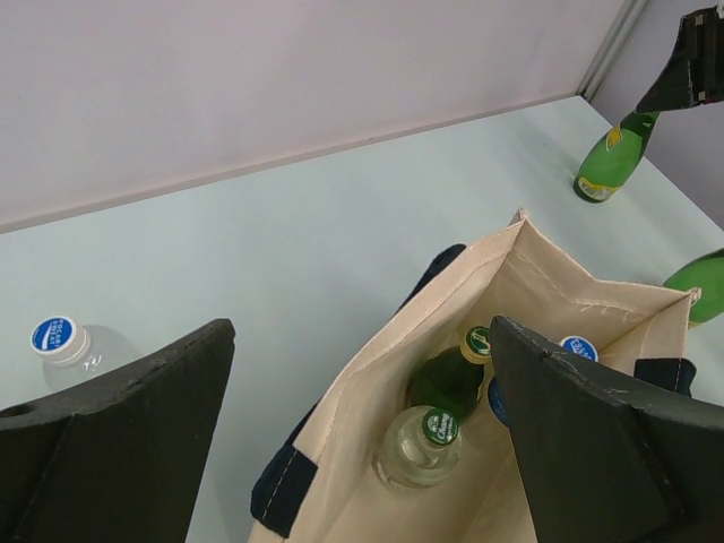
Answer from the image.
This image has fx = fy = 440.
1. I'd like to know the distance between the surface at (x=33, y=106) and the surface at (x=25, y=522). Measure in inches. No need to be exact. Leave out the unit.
23
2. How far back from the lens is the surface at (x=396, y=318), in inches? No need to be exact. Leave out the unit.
11
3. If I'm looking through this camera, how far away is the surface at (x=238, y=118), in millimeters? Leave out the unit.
613
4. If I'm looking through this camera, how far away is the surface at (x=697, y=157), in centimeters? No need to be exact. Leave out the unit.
74
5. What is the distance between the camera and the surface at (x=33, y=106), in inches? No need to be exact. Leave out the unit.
19
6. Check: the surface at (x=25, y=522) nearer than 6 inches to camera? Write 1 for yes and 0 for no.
1
